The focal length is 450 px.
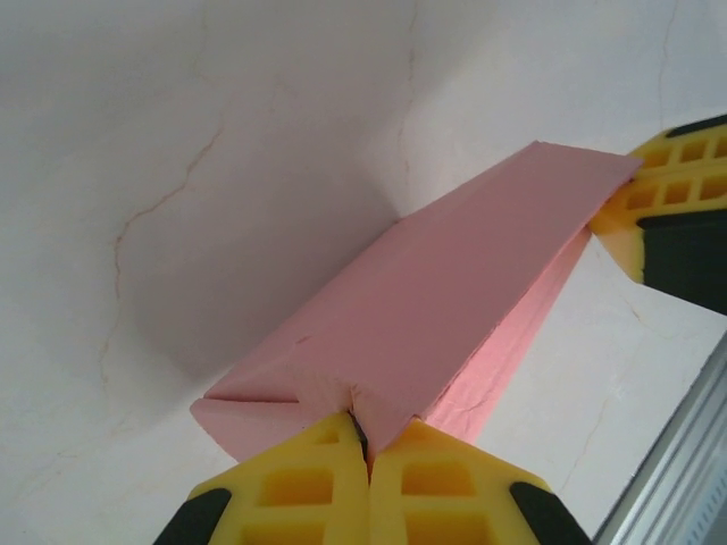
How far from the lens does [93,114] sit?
190 millimetres

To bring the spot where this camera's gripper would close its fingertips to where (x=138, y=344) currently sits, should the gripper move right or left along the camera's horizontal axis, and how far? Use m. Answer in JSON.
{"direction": "left", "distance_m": 0.106}

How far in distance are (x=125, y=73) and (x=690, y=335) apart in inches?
19.71

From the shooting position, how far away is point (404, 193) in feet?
0.873

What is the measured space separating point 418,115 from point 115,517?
0.262 metres

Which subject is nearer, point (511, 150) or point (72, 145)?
point (72, 145)

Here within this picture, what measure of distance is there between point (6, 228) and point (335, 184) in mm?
148

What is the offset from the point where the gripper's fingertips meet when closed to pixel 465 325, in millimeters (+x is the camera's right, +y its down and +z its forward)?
(21, -23, 7)

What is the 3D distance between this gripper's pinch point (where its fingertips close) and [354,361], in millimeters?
16

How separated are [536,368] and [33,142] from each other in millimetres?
325

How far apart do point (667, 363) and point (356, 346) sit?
42.5 cm

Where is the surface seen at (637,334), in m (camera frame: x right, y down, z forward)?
(0.238, 0.054, 0.385)

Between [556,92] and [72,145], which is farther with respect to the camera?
[556,92]

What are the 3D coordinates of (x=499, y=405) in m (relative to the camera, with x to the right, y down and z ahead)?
(0.095, 0.094, 0.312)

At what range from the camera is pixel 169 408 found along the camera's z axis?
21.2 cm

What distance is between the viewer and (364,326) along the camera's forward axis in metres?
0.106

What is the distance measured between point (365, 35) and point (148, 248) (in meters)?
0.162

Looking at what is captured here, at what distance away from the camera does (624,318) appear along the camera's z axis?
37.4 centimetres

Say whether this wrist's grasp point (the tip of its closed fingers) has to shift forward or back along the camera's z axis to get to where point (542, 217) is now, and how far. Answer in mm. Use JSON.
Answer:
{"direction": "forward", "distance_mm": 44}

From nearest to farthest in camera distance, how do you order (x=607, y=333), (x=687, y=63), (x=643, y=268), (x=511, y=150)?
(x=643, y=268) < (x=511, y=150) < (x=607, y=333) < (x=687, y=63)

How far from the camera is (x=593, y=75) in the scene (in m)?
0.338

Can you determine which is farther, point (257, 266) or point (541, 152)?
point (257, 266)

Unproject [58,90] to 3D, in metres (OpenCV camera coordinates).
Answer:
(-0.127, -0.076, 0.184)

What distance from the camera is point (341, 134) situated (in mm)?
245

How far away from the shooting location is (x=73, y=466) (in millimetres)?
195

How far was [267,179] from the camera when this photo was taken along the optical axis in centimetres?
22.7

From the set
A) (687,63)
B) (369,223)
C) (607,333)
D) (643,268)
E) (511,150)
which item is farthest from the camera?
(687,63)
